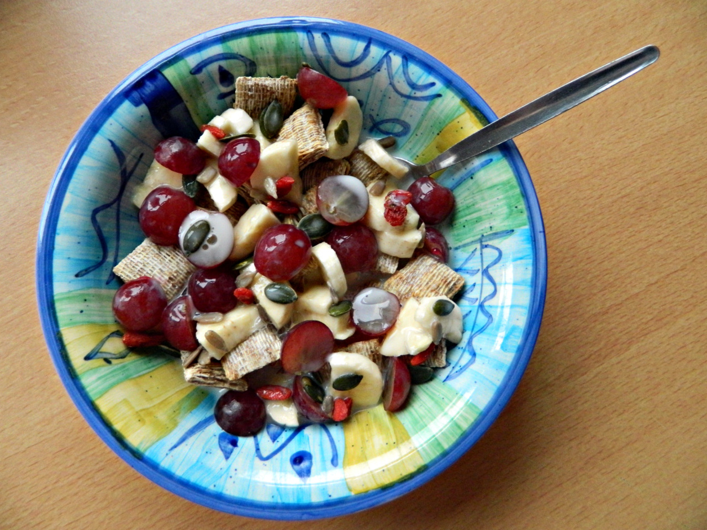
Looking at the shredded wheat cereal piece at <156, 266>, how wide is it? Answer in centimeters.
About 2.2 cm across.
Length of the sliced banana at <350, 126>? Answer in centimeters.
It's about 2.8 cm long.
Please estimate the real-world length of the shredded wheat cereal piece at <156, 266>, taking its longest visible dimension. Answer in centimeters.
It's about 3.1 cm long.
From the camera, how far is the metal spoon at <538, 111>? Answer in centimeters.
24.1 cm or so.
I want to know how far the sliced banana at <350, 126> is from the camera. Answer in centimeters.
Maybe 26.1 cm.
